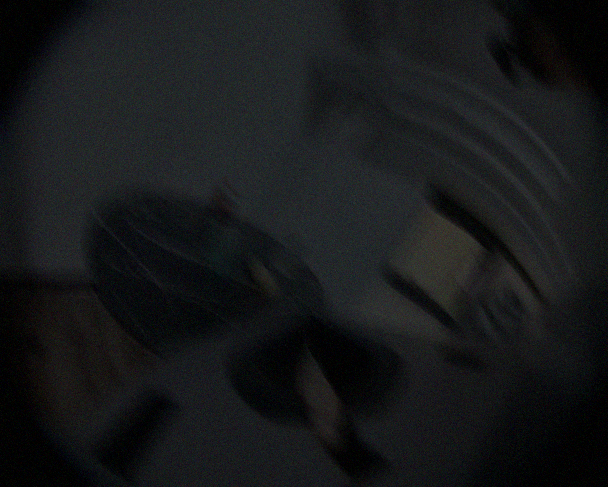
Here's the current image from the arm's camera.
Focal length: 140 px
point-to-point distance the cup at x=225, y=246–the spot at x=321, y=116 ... 1500 millimetres
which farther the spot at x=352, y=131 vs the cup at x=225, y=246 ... the spot at x=352, y=131
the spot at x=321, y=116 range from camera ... 1109 millimetres
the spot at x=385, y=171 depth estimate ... 907 millimetres
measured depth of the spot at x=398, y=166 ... 875 millimetres
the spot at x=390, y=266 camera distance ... 1105 millimetres
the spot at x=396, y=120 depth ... 875 millimetres
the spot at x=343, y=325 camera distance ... 78 millimetres
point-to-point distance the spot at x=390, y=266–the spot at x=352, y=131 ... 1080 millimetres
